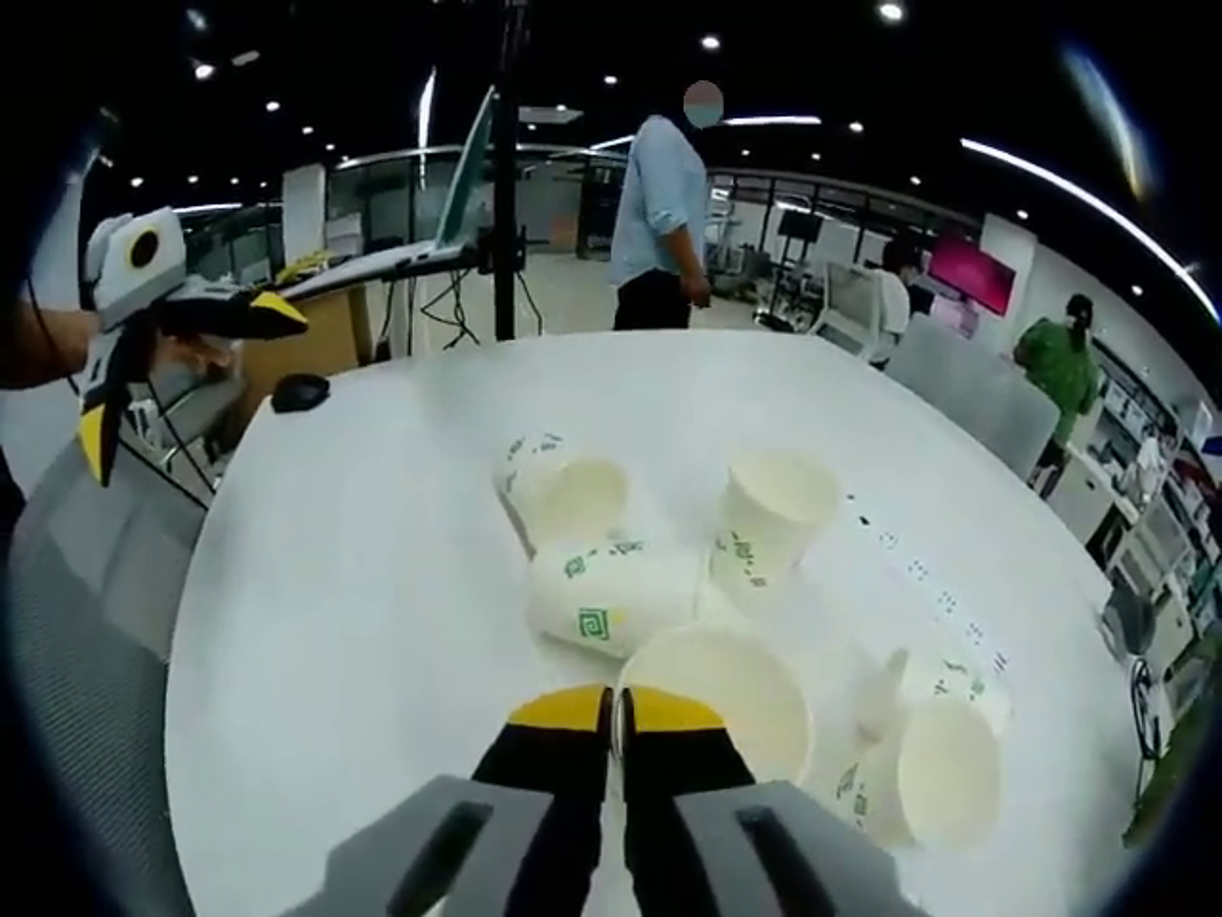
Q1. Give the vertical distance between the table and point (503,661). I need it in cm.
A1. about 0.0cm

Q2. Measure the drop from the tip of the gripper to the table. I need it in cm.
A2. about 8.3cm

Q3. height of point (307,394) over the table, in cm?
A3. about 1.6cm

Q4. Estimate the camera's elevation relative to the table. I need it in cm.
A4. about 20.5cm

